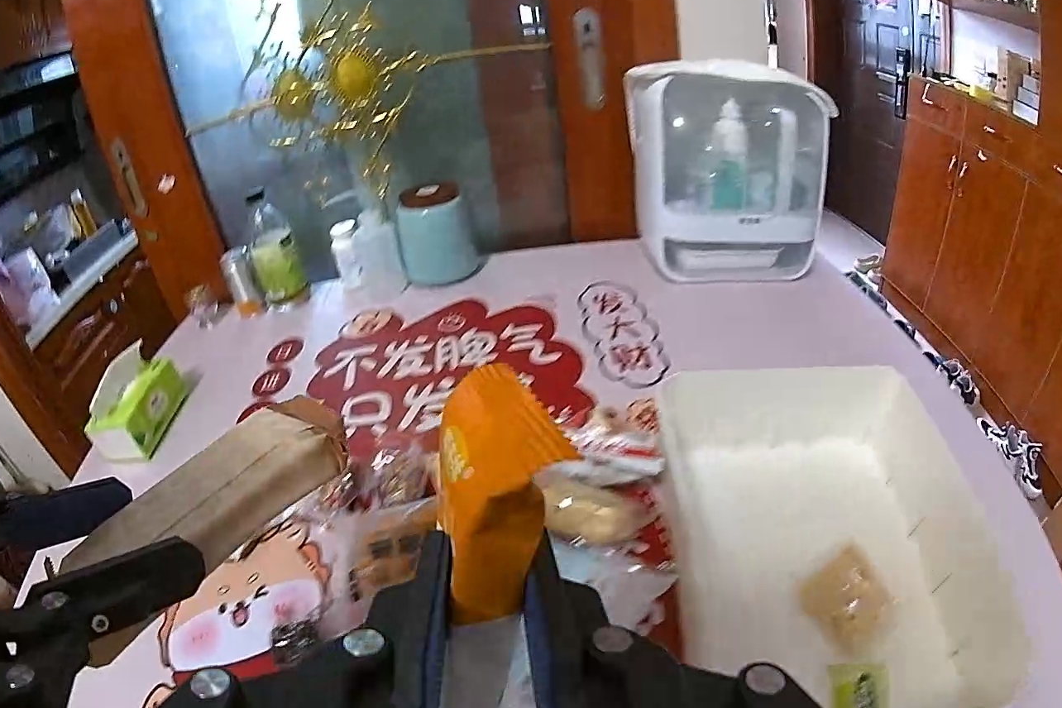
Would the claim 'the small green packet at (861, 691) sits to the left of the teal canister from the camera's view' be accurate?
No.

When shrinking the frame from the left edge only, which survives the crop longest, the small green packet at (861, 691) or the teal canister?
The small green packet.

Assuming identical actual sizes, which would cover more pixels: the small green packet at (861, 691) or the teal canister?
The small green packet.

